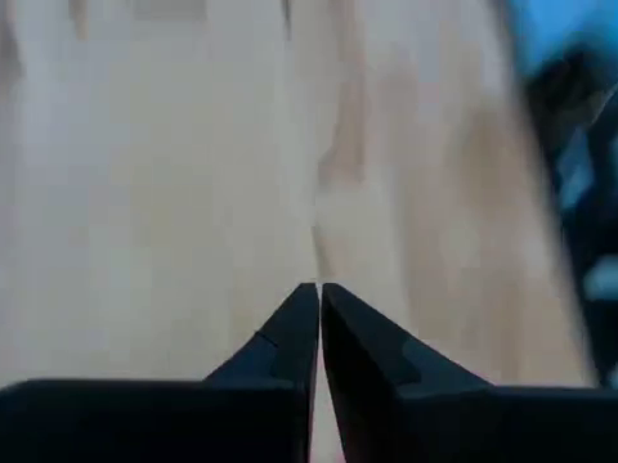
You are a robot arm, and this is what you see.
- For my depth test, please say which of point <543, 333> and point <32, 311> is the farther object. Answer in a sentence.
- For point <543, 333> versus point <32, 311>, the deeper object is point <543, 333>.
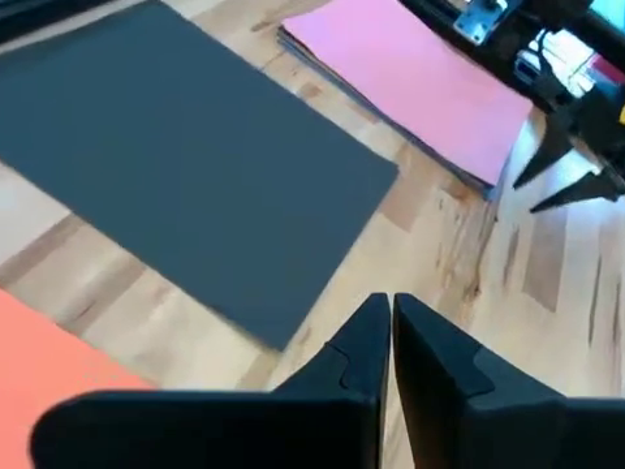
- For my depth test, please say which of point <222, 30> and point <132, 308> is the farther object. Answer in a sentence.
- For point <222, 30> versus point <132, 308>, the deeper object is point <222, 30>.
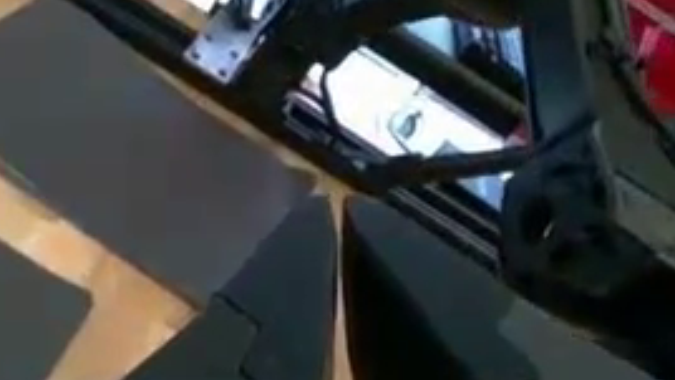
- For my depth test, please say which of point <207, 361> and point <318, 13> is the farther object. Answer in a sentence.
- For point <207, 361> versus point <318, 13>, the deeper object is point <318, 13>.
